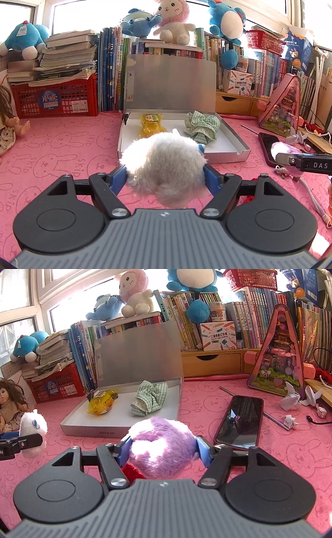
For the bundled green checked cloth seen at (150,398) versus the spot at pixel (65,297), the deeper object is the spot at pixel (65,297).
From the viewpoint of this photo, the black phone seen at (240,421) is 0.27 m away.
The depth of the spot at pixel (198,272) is 0.40 m.
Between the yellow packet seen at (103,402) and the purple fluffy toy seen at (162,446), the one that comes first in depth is the purple fluffy toy.
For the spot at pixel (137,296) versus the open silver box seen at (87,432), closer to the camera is the open silver box seen at (87,432).
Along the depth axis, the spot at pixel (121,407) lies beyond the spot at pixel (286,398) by 0.15 m.
